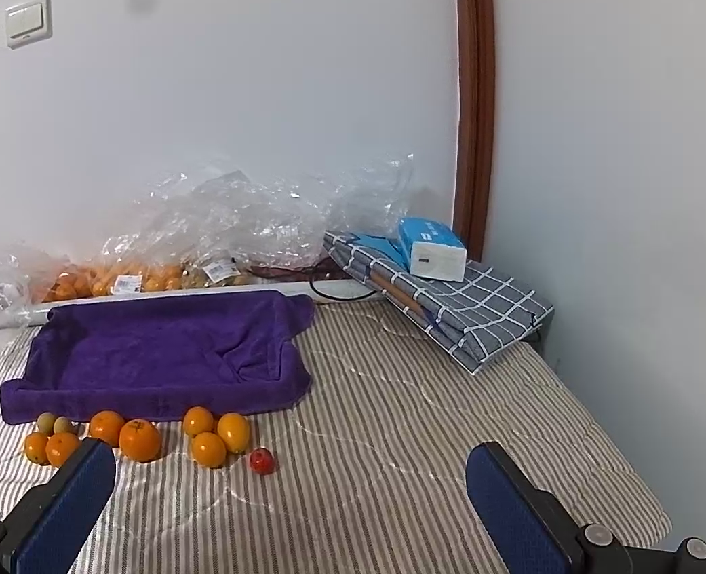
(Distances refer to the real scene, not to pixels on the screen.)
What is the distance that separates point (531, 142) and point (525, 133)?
20 millimetres

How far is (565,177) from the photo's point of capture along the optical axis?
0.567m

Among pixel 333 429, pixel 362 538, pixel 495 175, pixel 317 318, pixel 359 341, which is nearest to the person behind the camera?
pixel 362 538

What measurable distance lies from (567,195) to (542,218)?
2.86 inches

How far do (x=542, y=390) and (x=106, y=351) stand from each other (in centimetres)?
57.7

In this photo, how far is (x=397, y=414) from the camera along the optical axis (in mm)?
434

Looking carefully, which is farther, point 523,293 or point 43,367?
point 523,293

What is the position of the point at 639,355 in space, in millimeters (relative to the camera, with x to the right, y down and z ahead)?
(380, 77, 447)

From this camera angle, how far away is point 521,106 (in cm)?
63.5

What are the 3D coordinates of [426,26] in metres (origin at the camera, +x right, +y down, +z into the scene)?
(0.156, -0.490, 0.670)

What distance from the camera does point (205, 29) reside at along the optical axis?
57.2 cm

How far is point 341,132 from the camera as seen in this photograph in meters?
0.720

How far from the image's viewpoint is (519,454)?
385 mm

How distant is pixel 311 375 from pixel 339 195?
1.181 ft

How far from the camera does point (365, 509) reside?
32.5 centimetres

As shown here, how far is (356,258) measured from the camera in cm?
61.5

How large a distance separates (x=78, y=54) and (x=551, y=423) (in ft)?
2.891

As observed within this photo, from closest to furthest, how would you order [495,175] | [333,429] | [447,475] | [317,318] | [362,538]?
[362,538] < [447,475] < [333,429] < [317,318] < [495,175]

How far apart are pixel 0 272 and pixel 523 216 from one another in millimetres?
850

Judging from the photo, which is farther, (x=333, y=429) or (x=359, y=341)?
(x=359, y=341)

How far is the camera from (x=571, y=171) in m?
0.551

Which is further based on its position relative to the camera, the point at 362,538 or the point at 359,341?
the point at 359,341

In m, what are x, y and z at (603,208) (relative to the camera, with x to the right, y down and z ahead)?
(0.350, -0.113, 0.497)
